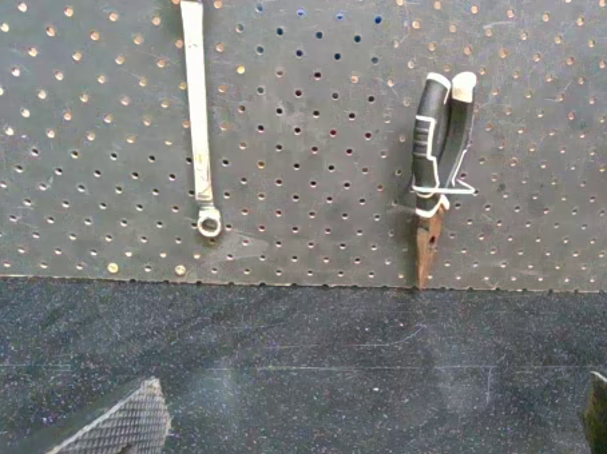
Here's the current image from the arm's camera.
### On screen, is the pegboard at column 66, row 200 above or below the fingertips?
above

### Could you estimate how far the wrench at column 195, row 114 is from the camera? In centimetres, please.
about 29.6 cm

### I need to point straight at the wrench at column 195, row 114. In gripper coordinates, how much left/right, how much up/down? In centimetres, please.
left: 13.1 cm, then up: 2.0 cm

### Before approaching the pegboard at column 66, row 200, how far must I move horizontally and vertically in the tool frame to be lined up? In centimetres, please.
left: 23.4 cm, then down: 4.0 cm

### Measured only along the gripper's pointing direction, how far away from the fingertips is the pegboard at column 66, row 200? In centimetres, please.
about 21.1 cm

